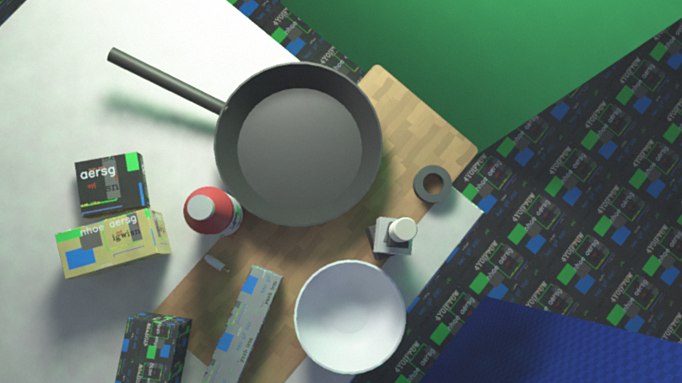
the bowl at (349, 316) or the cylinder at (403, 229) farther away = bowl
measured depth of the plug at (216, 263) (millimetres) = 772
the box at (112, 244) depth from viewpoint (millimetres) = 714
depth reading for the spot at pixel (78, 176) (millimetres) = 766
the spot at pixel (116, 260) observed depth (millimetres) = 712
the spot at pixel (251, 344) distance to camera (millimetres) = 736
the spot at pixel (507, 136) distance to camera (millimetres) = 1643
